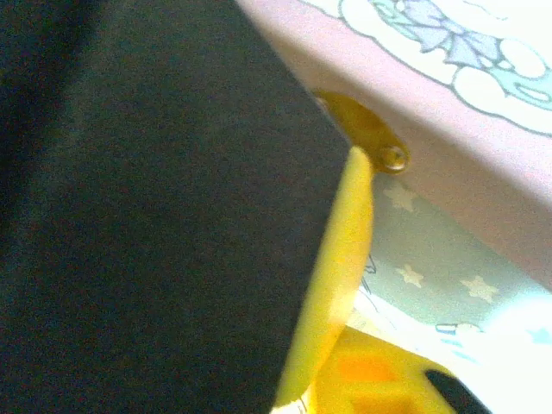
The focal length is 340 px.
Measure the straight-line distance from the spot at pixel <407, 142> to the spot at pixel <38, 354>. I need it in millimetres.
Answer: I'd say 64mm.
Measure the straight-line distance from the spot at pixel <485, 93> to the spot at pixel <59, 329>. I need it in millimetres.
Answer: I'd say 75mm.
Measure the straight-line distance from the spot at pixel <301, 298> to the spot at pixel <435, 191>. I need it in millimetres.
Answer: I'd say 42mm.
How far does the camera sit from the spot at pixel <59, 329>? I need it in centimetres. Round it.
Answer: About 3cm from the camera.
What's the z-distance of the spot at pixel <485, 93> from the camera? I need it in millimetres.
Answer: It's 63mm away.
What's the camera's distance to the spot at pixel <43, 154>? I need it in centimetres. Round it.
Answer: That's 3cm.
